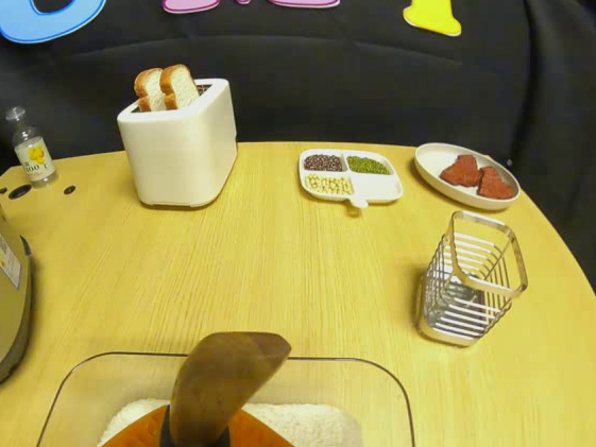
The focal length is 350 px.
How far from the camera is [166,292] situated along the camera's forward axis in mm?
338

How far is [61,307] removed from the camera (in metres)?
0.305

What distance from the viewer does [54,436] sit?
17.6 centimetres

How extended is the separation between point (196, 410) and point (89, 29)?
0.788 meters

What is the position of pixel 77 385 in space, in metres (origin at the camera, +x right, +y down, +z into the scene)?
(-0.191, 0.168, 0.226)

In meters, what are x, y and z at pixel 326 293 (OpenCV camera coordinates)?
(0.032, 0.081, 0.351)

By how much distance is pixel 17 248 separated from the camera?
275 millimetres

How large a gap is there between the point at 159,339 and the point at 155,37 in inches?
25.96

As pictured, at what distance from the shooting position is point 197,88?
459 mm

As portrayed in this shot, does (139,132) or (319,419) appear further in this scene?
(139,132)

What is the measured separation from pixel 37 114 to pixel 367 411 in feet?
2.921

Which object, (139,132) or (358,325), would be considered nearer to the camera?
(358,325)

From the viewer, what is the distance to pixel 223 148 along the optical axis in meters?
0.506

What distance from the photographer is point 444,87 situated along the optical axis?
740 mm

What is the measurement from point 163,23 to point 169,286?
606 mm

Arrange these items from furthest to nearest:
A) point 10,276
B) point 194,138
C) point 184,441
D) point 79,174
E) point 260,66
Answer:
point 260,66 > point 79,174 > point 194,138 > point 10,276 > point 184,441

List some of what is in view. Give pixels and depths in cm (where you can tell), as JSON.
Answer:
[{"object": "wooden spoon", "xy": [222, 379]}, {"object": "divided dish", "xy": [350, 174], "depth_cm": 54.0}, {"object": "white toaster", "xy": [180, 140], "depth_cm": 40.2}, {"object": "wire chopstick holder", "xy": [471, 278]}, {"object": "small bottle", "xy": [33, 148], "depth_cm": 48.0}]

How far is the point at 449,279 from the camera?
277mm
